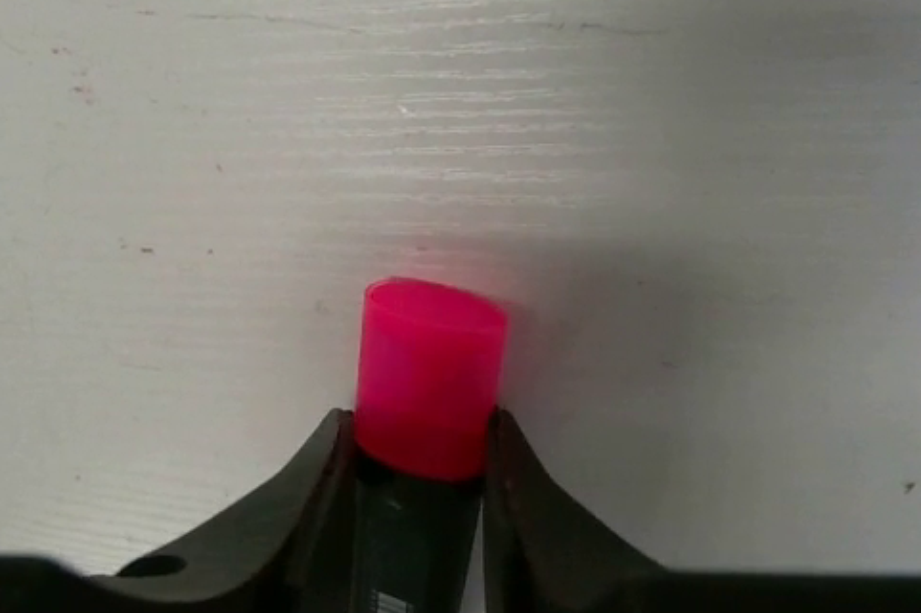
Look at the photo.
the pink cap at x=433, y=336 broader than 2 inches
No
